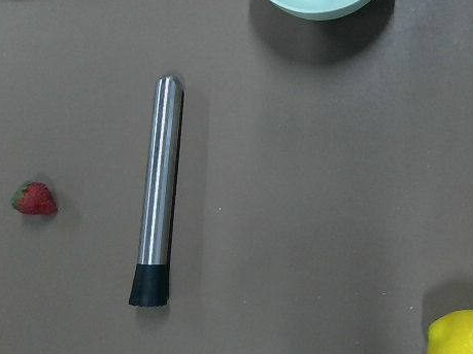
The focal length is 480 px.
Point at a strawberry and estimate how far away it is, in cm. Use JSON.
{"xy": [32, 199], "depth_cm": 43.4}
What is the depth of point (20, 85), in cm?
48.2
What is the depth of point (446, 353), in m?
0.336
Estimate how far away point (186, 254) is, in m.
0.429
